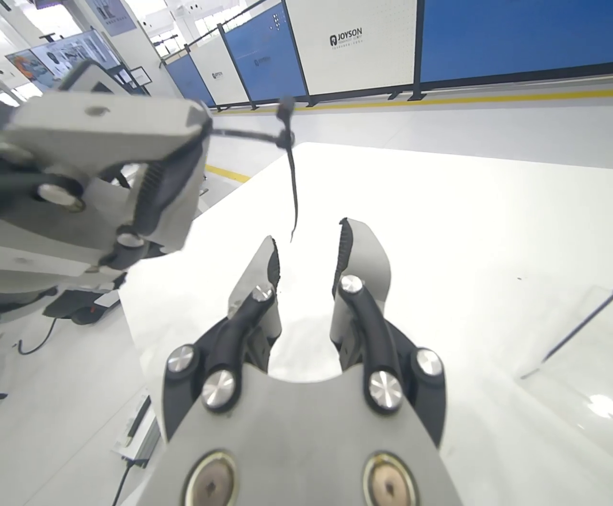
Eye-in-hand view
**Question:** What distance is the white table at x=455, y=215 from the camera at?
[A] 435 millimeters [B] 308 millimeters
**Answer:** B

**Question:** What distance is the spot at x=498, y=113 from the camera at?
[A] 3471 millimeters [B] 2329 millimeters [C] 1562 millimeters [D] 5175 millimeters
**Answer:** C

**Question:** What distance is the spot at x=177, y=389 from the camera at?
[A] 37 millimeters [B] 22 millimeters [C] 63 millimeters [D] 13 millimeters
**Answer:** C

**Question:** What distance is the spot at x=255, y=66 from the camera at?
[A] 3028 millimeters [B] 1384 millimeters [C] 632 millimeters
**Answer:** A

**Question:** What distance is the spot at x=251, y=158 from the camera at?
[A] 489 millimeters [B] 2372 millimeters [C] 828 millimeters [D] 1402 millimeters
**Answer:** B

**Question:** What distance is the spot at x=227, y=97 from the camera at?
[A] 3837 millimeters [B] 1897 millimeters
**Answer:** A

